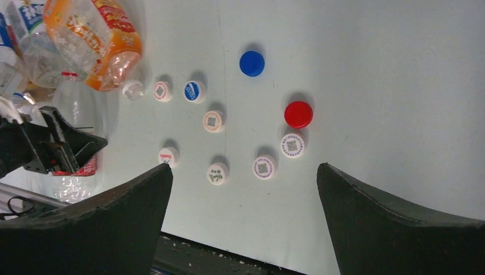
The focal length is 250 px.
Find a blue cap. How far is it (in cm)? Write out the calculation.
Location: (251, 63)
Edge pixels: (239, 63), (264, 63)
Apparent span = 264 - 239 = 25 px
Actual span: about 3.0 cm
Distance from the camera = focal length * actual span / apparent span = 250 * 3.0 / 25 = 30.0 cm
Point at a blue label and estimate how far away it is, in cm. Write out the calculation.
Location: (193, 90)
Edge pixels: (192, 82), (192, 100)
Apparent span = 100 - 82 = 18 px
Actual span: about 2.4 cm
Distance from the camera = focal length * actual span / apparent span = 250 * 2.4 / 18 = 33.3 cm
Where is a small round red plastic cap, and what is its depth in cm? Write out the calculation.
Location: (298, 113)
Edge pixels: (285, 115), (312, 115)
Apparent span = 312 - 285 = 27 px
Actual span: about 3.1 cm
Distance from the camera = focal length * actual span / apparent span = 250 * 3.1 / 27 = 28.7 cm
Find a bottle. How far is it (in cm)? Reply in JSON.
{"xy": [46, 65], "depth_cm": 41.8}
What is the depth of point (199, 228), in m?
0.363
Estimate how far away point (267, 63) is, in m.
0.300
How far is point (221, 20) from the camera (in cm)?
32.1
